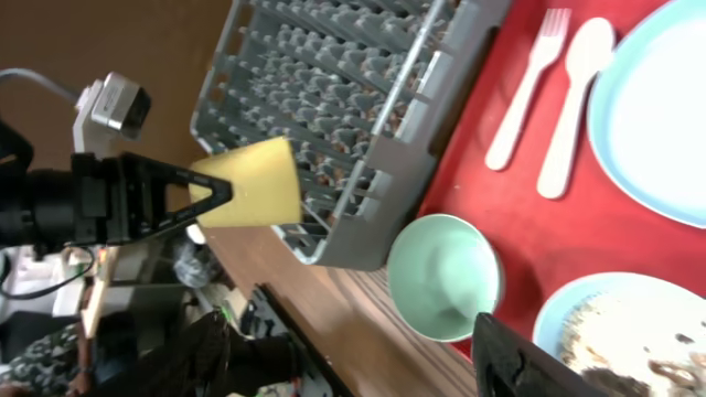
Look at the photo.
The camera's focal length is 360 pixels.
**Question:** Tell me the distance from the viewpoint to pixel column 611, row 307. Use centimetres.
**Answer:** I'd say 27.4 centimetres.

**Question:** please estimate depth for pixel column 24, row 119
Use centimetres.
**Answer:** Roughly 66.6 centimetres.

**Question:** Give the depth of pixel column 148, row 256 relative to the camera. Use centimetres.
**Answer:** 233.2 centimetres.

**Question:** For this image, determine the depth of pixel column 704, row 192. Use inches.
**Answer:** 9.9 inches, roughly.

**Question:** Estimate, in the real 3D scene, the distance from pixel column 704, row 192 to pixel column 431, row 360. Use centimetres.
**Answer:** Straight line: 27.4 centimetres.

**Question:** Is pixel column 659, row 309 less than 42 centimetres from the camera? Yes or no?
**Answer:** yes

